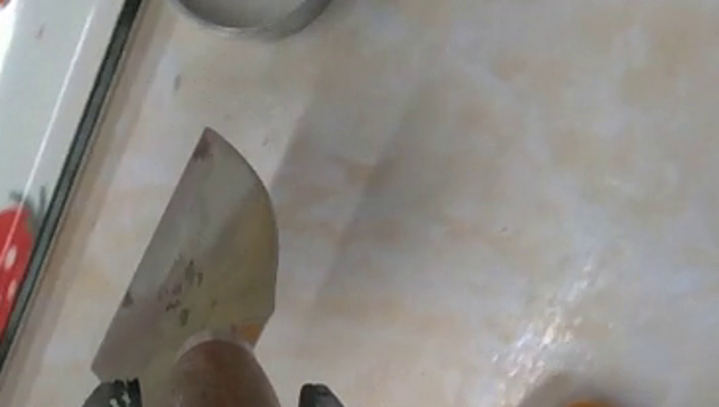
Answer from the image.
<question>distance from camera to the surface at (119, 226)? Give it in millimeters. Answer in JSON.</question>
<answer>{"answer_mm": 363}</answer>
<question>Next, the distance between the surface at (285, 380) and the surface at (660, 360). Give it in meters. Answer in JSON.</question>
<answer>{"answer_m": 0.148}</answer>
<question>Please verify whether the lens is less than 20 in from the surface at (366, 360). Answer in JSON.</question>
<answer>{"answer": true}</answer>
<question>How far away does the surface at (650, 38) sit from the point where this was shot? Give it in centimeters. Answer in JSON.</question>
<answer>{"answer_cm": 33.6}</answer>
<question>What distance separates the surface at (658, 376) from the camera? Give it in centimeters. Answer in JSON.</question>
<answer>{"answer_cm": 34.2}</answer>
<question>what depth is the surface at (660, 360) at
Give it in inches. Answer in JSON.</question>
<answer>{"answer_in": 13.5}</answer>
